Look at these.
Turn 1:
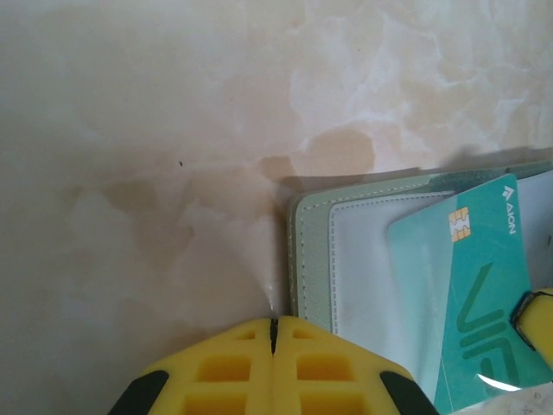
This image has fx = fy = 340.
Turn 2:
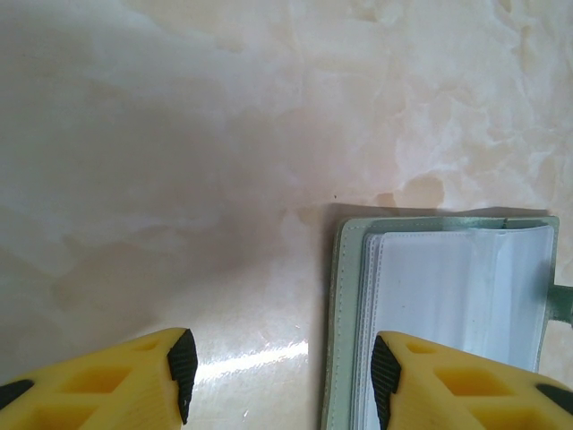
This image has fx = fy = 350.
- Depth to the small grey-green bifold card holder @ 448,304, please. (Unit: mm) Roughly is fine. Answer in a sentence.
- The camera sees the small grey-green bifold card holder @ 448,304 at a depth of 155 mm.
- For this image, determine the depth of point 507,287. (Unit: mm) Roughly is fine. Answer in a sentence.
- From where the picture was taken, point 507,287 is about 178 mm away.
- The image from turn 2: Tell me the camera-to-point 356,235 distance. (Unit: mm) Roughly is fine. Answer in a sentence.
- The z-distance from the camera to point 356,235 is 130 mm.
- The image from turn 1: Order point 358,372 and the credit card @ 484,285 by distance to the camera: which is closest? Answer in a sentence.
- Of point 358,372 and the credit card @ 484,285, the shallower in depth is point 358,372.
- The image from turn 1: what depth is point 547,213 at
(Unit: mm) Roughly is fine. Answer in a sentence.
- The camera sees point 547,213 at a depth of 154 mm.
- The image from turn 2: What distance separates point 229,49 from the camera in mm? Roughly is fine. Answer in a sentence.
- The estimated depth of point 229,49 from the camera is 105 mm.
